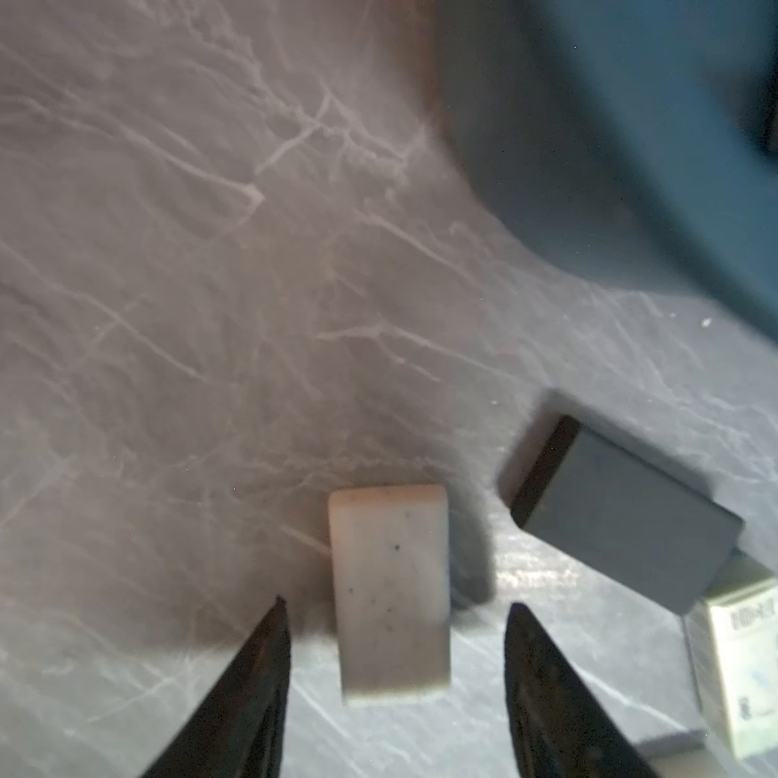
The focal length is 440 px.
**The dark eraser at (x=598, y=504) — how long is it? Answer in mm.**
46mm.

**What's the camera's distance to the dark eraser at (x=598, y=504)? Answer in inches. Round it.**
4in.

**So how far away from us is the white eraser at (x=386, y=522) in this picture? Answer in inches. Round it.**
3in.

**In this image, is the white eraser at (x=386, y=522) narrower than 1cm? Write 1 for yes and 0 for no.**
0

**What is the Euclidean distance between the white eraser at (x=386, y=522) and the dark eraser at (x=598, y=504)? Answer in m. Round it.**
0.04m.

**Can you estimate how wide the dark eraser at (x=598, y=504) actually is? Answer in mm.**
24mm.

